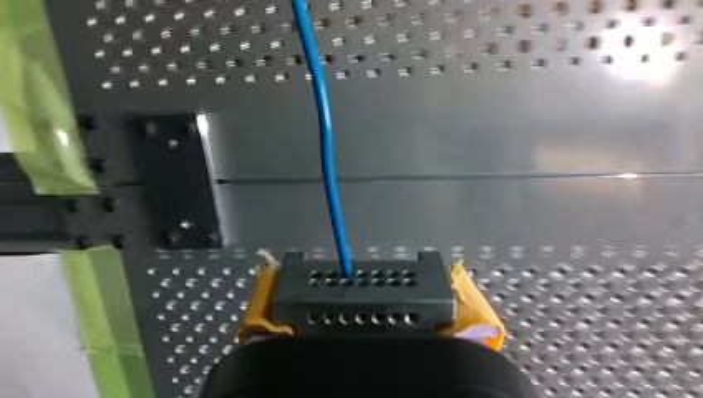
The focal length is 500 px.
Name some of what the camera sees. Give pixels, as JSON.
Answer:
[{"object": "cable", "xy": [325, 141]}]

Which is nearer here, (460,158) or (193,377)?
(460,158)

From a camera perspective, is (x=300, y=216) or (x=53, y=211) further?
(x=53, y=211)

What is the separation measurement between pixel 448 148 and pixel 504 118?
0.039m

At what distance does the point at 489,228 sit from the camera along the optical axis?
34.3cm

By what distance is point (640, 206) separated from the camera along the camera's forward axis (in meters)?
0.326

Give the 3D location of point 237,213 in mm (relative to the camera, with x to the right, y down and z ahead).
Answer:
(-84, 0, 361)

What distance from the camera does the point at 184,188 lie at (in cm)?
35.4

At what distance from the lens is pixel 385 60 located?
31.3cm

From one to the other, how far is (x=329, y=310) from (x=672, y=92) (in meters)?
0.291

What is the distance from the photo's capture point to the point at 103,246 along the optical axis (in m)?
0.381

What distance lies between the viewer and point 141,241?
37.7 cm

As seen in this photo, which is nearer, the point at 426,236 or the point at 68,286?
the point at 426,236

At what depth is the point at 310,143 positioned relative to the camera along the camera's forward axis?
33.6 cm

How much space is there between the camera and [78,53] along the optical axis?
33.2 cm

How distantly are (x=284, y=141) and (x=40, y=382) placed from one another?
31.8cm

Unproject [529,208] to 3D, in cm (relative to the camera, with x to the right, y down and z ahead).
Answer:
(11.8, -0.3, 33.5)
